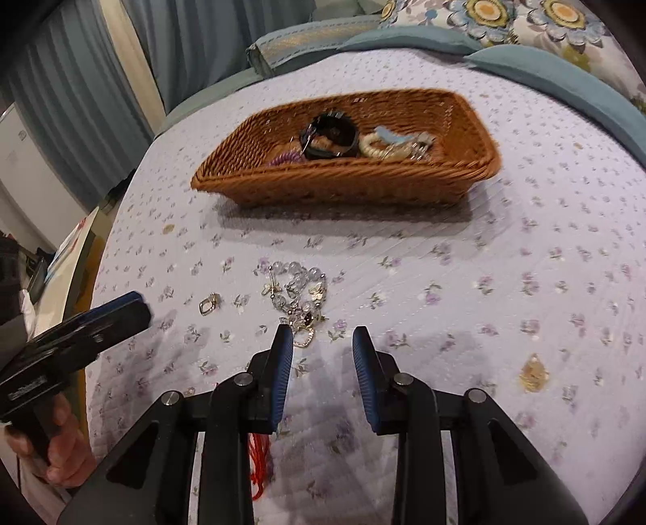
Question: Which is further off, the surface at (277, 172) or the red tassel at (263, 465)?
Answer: the surface at (277, 172)

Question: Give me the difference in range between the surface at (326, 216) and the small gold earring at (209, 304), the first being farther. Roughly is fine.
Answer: ~3 centimetres

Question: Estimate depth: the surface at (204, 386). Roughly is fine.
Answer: ~15 centimetres

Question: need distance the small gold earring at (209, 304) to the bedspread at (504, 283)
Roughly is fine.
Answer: ~23 centimetres

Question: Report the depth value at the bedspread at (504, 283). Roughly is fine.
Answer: ~14 centimetres

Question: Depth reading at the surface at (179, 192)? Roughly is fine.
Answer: ~34 centimetres

